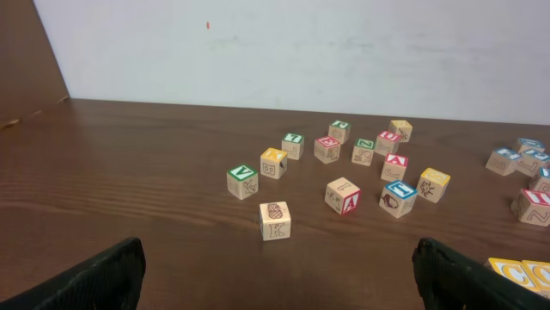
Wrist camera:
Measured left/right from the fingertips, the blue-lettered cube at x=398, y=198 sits 14.5 centimeters right.
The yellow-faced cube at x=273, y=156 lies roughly 30.5 centimeters from the fingertips.
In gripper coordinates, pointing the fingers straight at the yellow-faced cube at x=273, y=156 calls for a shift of 0.4 centimeters left and 10.4 centimeters down.
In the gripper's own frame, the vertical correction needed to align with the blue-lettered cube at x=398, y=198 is 11.9 centimeters down.
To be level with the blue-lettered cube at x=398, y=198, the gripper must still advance 20.4 centimeters.
